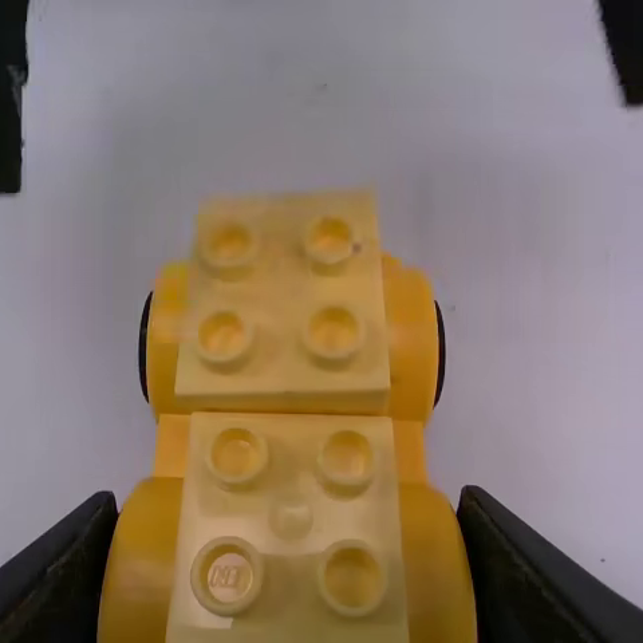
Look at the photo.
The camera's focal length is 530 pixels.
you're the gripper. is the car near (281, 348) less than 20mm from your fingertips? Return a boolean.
false
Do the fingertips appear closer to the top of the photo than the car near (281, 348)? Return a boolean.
false
